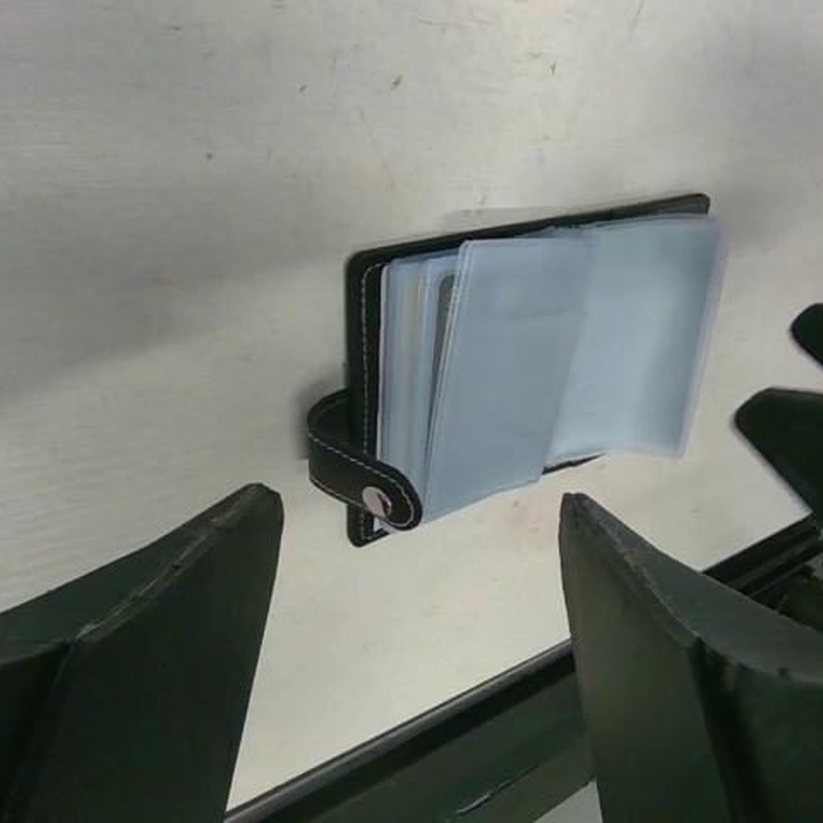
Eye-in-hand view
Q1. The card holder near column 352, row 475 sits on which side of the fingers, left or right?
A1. Left.

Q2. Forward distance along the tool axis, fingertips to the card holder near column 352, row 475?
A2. 3.6 cm.

